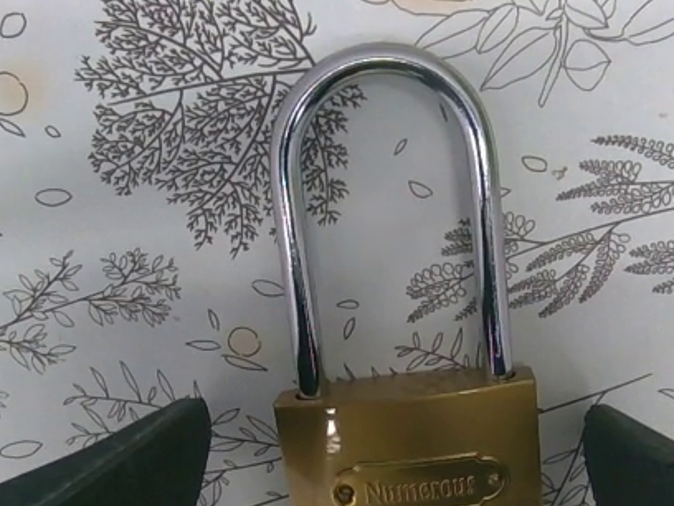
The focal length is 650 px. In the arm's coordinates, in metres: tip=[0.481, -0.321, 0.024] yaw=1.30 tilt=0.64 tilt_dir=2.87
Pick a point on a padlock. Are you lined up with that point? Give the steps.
Padlock: pixel (410, 467)
Going straight down, the gripper lands at: (394, 418)
Error right in the picture ≈ 0.004 m
Error up in the picture ≈ -0.006 m
Picture right, in the arm's axes = (cos(yaw), sin(yaw)) = (cos(1.30), sin(1.30)) = (0.267, 0.964)
Picture up, in the arm's axes = (-sin(yaw), cos(yaw)) = (-0.964, 0.267)
Move = error right · picture right + error up · picture up = 0.004 · (0.267, 0.964) + (-0.006) · (-0.964, 0.267) = (0.007, 0.002) m
Target = tip + move = (0.481, -0.321) + (0.007, 0.002) = (0.488, -0.319) m
Length of the move = √(0.007² + 0.002²) = 0.007 m
Lined up (within 0.02 m)? 0.007 < 0.02, so yes
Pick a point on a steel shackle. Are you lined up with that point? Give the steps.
Steel shackle: pixel (377, 57)
Going straight down, the gripper lands at: (394, 418)
Error right in the picture ≈ -0.003 m
Error up in the picture ≈ 0.078 m
Picture right, in the arm's axes = (cos(yaw), sin(yaw)) = (cos(1.30), sin(1.30)) = (0.267, 0.964)
Picture up, in the arm's axes = (-sin(yaw), cos(yaw)) = (-0.964, 0.267)
Move = error right · picture right + error up · picture up = -0.003 · (0.267, 0.964) + 0.078 · (-0.964, 0.267) = (-0.076, 0.018) m
Target = tip + move = (0.481, -0.321) + (-0.076, 0.018) = (0.405, -0.303) m
Length of the move = √((-0.076)² + 0.018²) = 0.078 m
Lined up (within 0.02 m)? 0.078 ≥ 0.02, so no
